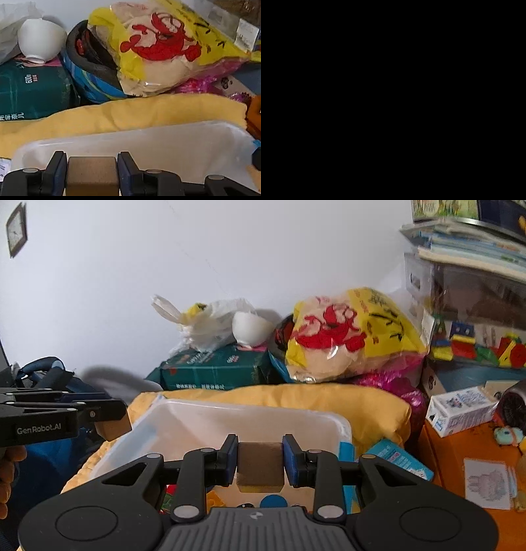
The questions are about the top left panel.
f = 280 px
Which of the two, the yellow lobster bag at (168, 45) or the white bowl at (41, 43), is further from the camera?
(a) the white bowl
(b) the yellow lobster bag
a
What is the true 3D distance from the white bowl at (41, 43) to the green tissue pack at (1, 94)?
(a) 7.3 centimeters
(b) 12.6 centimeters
b
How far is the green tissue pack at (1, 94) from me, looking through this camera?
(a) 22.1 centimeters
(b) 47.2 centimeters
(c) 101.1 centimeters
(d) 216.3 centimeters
b
